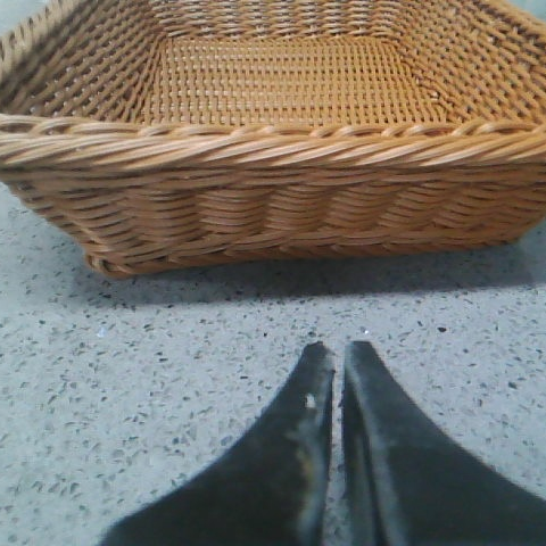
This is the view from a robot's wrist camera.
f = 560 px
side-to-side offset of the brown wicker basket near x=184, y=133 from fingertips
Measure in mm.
Left by 40 mm
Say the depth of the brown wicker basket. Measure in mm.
~151 mm
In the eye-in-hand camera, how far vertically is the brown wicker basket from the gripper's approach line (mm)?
Up by 48 mm
